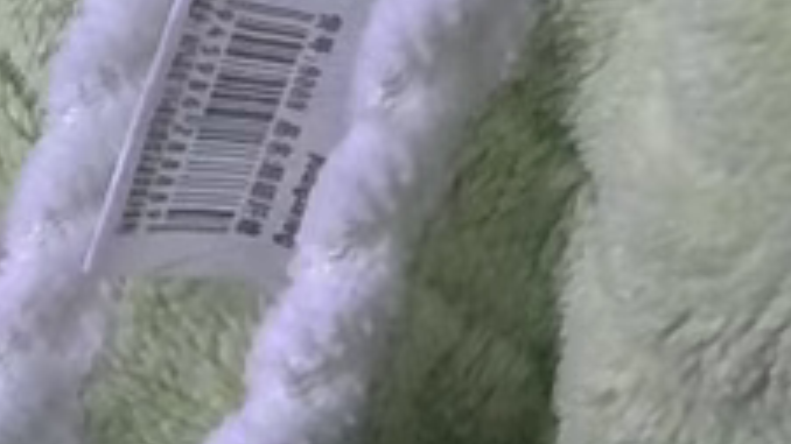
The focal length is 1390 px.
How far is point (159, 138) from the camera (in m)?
0.085
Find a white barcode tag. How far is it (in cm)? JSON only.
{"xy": [222, 96], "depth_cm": 8.5}
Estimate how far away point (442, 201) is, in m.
0.084
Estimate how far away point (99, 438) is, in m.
0.091
